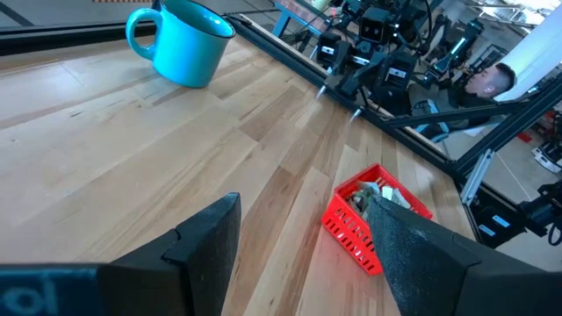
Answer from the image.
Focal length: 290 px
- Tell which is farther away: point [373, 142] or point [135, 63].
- point [373, 142]
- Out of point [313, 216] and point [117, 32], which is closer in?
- point [313, 216]
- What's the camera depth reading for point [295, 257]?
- 30.9 cm
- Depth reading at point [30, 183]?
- 23.3 cm
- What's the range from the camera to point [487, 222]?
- 74.5 cm
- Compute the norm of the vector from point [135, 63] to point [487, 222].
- 88.4 cm
